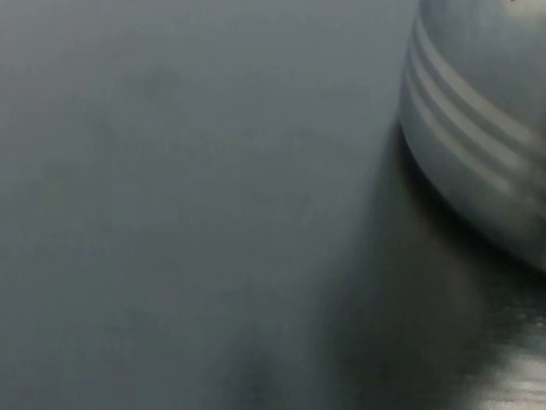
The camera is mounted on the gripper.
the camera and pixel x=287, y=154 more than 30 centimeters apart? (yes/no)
Yes
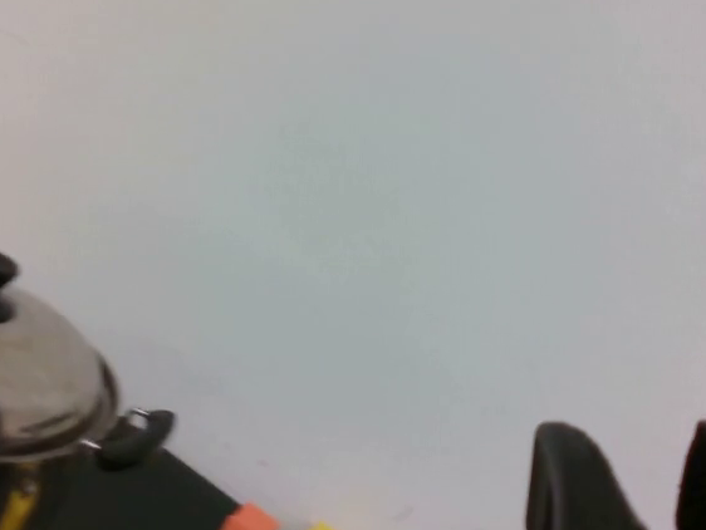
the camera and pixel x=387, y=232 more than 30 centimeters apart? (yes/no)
Yes
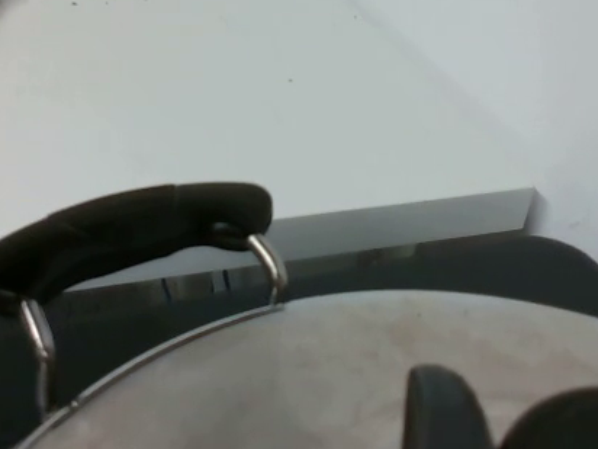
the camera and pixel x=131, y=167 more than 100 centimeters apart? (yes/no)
No
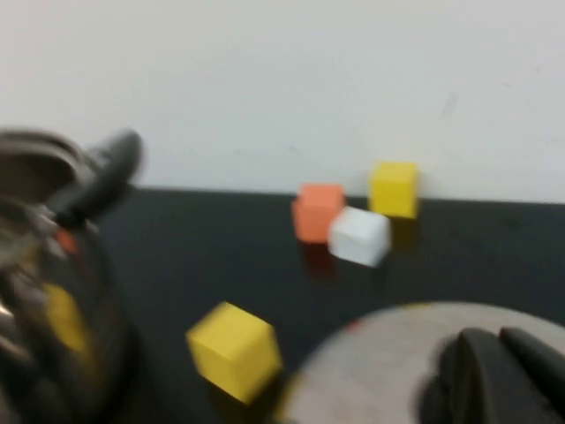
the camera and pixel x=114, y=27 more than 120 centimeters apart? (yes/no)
No
